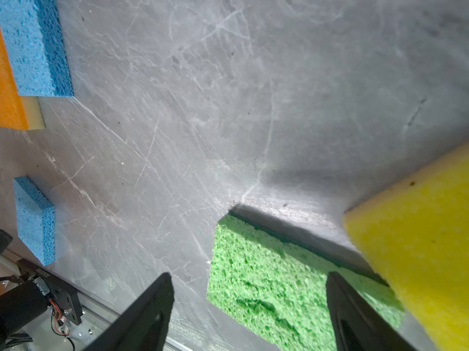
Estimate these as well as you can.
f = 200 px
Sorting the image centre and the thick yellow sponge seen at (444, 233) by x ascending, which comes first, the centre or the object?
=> the centre
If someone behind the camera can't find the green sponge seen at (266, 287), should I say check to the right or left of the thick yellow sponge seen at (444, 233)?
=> left
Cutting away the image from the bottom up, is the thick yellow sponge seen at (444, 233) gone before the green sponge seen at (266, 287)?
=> no
